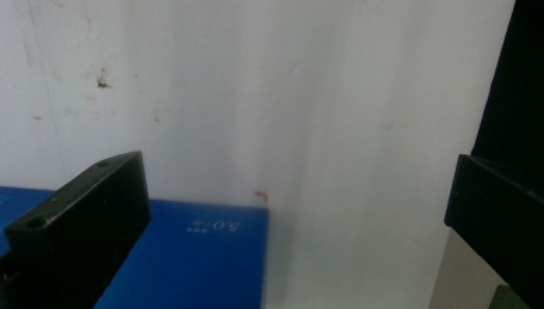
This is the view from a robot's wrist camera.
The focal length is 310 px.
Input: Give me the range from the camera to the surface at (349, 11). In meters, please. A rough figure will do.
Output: 0.18 meters
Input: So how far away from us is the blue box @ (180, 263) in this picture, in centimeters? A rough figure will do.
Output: 17 centimeters
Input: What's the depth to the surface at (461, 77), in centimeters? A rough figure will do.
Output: 20 centimeters
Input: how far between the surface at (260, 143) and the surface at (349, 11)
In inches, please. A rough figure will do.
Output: 4 inches
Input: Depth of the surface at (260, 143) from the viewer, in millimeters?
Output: 216 millimeters
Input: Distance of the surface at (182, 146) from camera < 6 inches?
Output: No
